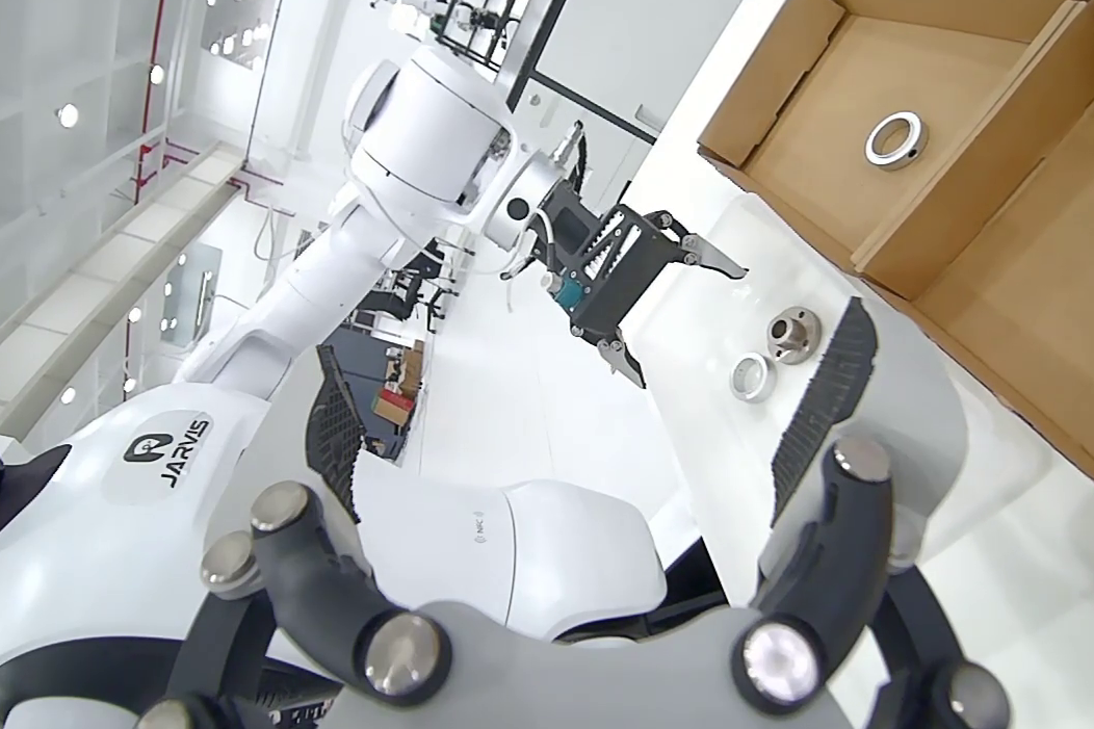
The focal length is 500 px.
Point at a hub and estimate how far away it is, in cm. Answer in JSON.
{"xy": [790, 333], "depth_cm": 44.6}
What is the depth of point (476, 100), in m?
0.324
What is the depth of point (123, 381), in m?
5.227
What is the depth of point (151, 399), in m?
0.450
